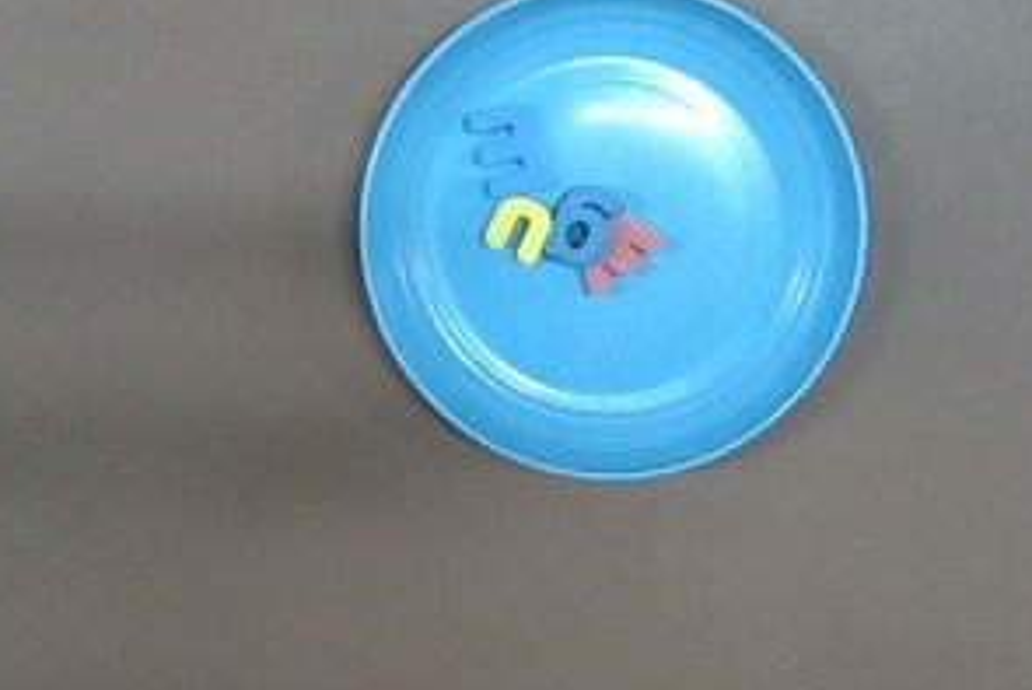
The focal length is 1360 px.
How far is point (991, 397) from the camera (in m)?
0.556
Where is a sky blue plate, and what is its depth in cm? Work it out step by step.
Pixel: (613, 197)
Opposite edges: (362, 229), (865, 229)
Size in the image = 865 - 362 = 503 px
Actual size: about 19.7 cm
Distance = focal length * actual size / size in the image = 1360 * 19.7 / 503 = 53.3 cm
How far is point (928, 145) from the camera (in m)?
0.544
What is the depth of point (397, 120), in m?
0.529
